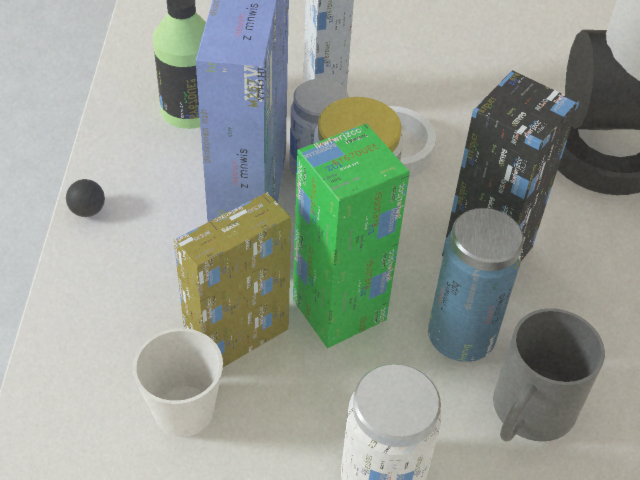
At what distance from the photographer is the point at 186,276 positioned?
32.18 inches

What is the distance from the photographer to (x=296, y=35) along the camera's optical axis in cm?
123.9

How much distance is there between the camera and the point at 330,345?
932mm

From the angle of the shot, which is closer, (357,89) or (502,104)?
(502,104)

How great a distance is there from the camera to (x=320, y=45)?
1050 millimetres

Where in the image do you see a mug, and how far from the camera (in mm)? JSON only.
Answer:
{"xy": [552, 357], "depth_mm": 904}

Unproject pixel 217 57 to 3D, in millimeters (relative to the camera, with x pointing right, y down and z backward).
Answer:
(-81, -145, -777)

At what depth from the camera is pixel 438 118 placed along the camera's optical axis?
1.15m

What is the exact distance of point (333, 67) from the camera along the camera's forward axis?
3.537 feet

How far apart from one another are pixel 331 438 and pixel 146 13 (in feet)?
2.12

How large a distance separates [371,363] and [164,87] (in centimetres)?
39.5

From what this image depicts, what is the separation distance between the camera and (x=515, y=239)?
829mm

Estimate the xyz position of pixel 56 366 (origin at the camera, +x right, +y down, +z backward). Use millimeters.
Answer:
(-245, 117, -909)

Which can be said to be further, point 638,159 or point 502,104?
point 638,159

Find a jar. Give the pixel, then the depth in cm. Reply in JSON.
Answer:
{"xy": [475, 283], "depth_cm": 83.3}

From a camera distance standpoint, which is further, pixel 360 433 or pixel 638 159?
pixel 638 159

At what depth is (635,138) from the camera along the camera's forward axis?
3.447ft

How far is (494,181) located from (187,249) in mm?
293

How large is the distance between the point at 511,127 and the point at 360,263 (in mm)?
176
